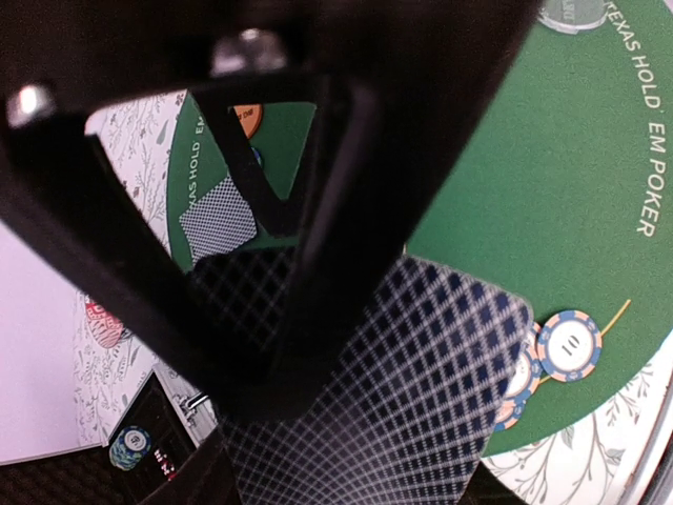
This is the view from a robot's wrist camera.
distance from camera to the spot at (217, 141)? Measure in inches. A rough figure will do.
5 in
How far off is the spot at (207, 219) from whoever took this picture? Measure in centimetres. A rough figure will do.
31 cm
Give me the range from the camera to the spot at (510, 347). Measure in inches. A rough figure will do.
2 in
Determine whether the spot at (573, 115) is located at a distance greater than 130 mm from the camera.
Yes
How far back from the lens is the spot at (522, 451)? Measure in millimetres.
176 mm
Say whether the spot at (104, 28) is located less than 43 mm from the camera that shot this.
Yes
